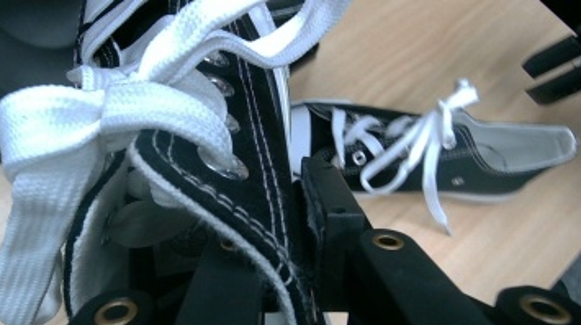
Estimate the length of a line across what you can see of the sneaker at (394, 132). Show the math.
Actual size ≈ 18.0 cm
Endpoints: (312, 101), (525, 182)
Size in the image = √((525 − 312)² + (182 − 101)²) = 228 px
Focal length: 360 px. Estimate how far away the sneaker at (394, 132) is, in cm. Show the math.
Distance = focal length × actual size ÷ size in the image = 360 × 18.0 ÷ 228 = 28.4 cm
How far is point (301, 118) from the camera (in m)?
0.28
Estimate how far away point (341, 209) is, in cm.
8.5
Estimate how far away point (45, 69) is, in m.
0.21
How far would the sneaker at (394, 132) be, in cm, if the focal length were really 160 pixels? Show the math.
Distance = focal length × actual size ÷ size in the image = 160 × 18.0 ÷ 228 = 12.6 cm
